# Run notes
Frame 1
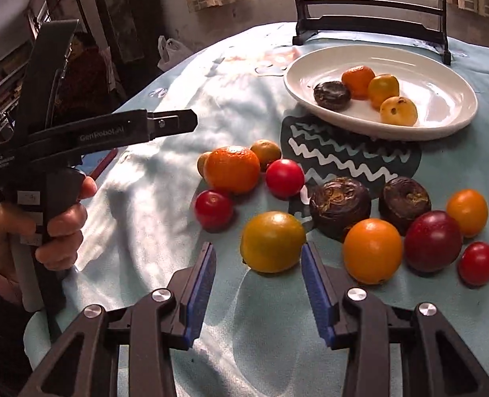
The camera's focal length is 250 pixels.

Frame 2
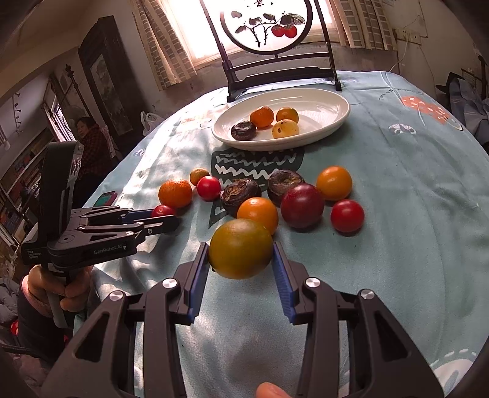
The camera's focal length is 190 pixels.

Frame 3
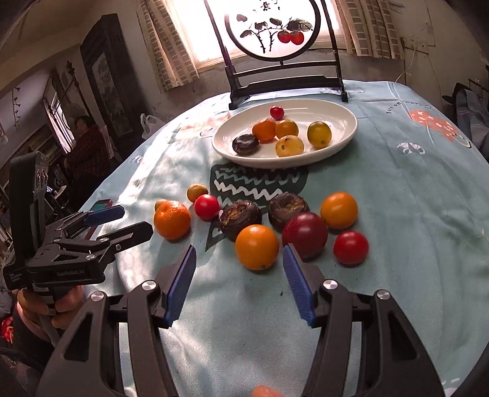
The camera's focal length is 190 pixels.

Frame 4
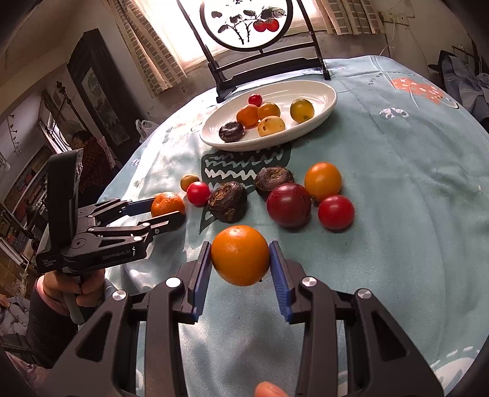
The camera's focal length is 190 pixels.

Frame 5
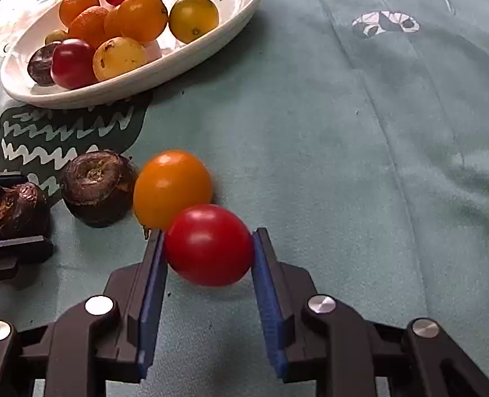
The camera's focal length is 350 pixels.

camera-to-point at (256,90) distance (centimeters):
20.8
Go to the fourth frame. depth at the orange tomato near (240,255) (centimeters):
10.3
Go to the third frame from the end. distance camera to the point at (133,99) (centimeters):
130.8
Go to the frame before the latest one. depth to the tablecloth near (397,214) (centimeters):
12.1
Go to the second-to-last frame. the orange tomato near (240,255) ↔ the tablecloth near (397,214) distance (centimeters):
13.8
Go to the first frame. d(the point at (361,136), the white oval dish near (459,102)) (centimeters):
16.2
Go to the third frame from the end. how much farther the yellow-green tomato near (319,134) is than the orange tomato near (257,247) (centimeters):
9.8
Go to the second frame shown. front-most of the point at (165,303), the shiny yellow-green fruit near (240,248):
point at (165,303)
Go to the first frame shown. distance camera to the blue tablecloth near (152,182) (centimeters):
25.6
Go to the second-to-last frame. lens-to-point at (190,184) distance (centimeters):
25.7
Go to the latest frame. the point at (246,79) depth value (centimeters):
21.6
